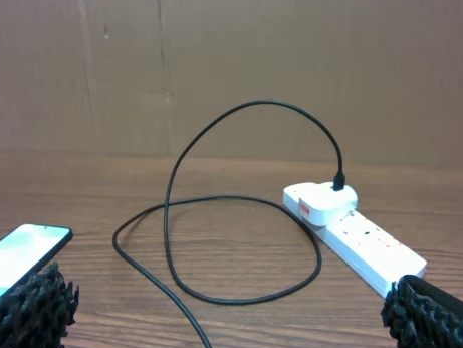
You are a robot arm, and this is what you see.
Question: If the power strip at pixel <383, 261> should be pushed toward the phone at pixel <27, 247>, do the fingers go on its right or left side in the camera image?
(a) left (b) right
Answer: (b) right

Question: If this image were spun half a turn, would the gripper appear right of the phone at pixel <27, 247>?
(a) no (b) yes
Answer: (a) no

